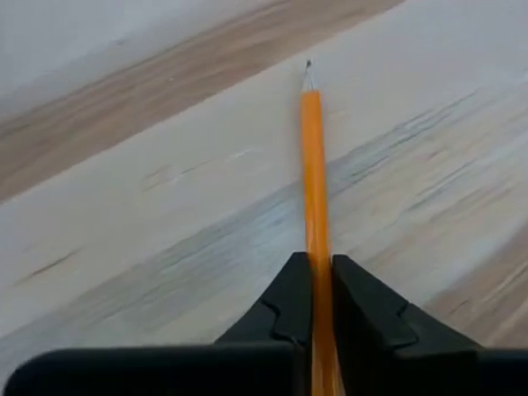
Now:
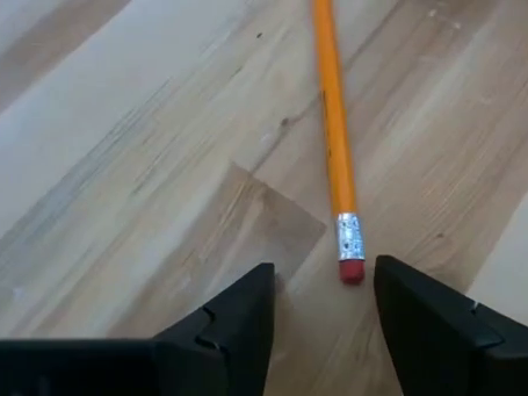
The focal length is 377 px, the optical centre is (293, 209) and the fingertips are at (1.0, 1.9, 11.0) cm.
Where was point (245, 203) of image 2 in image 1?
out of view
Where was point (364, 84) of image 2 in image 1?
out of view
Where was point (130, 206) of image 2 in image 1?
[405, 217]
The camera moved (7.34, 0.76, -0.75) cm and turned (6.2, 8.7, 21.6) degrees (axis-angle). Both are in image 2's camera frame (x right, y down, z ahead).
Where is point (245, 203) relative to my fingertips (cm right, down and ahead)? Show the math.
Same point in image 1: out of view, so can't triangulate
Estimated depth ~ 12.3 cm
Right of the camera = (x - centre x) * depth / focal length = (245 - 293) * 12.3 / 377 = -1.6 cm
Down from the camera = (y - centre y) * depth / focal length = (203 - 209) * 12.3 / 377 = -0.2 cm
Offset = (right, down, depth) - fingertips = (-1.6, -0.2, 12.3) - (1.0, 1.9, 11.0) = (-2.6, -2.1, 1.3) cm
Would the fingertips close on that exact spot? no
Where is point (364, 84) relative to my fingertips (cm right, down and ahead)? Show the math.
Same point in image 1: out of view, so can't triangulate
Estimated depth ~ 13.7 cm
Right of the camera = (x - centre x) * depth / focal length = (364 - 293) * 13.7 / 377 = 2.6 cm
Down from the camera = (y - centre y) * depth / focal length = (84 - 209) * 13.7 / 377 = -4.5 cm
Offset = (right, down, depth) - fingertips = (2.6, -4.5, 13.7) - (1.0, 1.9, 11.0) = (1.6, -6.4, 2.7) cm
Would the fingertips close on that exact spot? no
